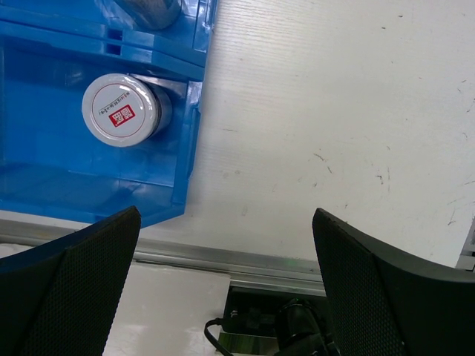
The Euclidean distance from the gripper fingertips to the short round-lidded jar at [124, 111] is 15.0 cm.
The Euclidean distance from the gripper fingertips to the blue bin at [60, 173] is 27.3 cm.
